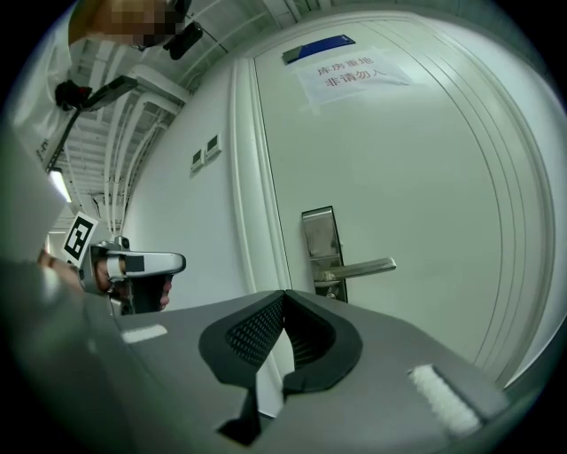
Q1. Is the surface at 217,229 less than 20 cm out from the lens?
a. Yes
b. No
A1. b

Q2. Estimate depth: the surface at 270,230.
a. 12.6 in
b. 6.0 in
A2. a

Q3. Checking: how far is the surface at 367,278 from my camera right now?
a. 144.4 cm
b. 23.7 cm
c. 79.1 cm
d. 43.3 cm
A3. b

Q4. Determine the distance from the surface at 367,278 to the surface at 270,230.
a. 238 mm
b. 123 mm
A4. a

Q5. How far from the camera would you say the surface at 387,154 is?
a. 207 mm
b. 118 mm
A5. a

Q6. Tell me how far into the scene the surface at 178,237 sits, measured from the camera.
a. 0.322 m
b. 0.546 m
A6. b

